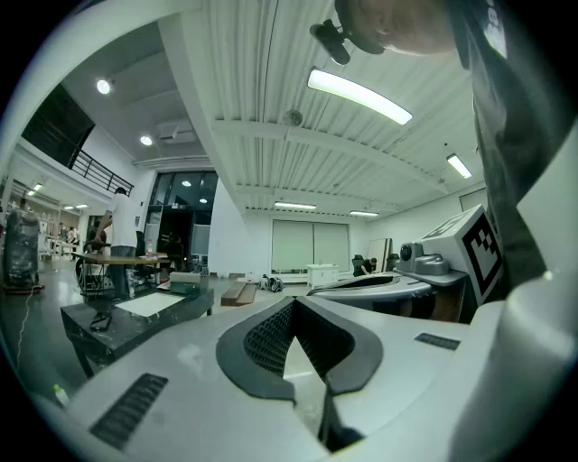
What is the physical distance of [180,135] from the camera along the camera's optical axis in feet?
11.75

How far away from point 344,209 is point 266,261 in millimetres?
3507

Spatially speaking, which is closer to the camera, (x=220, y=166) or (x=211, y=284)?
(x=220, y=166)

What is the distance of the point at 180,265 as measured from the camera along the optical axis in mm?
2541

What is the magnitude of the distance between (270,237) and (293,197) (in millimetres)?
1932

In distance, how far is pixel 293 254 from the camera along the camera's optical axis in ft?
16.92

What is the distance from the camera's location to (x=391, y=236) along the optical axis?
182.16 inches

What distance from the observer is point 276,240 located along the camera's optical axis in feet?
16.91

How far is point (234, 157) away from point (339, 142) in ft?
6.20

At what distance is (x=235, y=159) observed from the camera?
7.703 ft

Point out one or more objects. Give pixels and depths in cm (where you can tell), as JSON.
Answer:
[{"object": "dark table", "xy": [125, 327]}, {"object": "low wooden bench", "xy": [237, 294], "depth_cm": 310.6}]

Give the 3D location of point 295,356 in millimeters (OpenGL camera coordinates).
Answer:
(44, -1625, -1379)

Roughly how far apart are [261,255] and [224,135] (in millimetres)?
4080

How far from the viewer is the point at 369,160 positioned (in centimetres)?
199.8

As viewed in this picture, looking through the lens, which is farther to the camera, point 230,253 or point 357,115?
point 230,253

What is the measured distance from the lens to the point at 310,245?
17.331 feet

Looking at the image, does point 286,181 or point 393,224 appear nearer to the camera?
point 286,181

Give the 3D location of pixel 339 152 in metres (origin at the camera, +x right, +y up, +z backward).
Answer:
(0.853, 1.429, -2.209)
